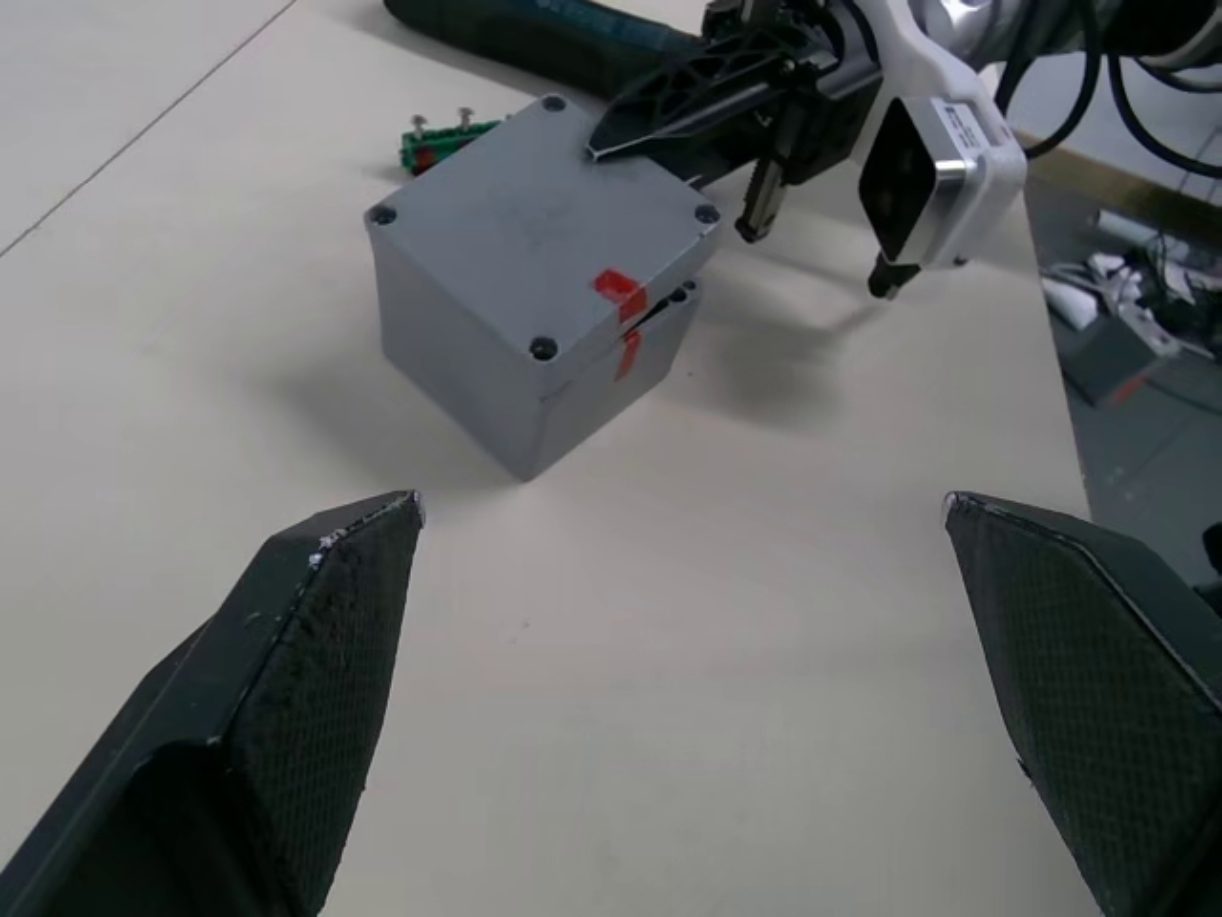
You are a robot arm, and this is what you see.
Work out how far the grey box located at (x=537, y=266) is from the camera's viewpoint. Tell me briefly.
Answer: Roughly 20.5 centimetres from the viewpoint.
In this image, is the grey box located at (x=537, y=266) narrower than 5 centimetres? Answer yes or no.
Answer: no
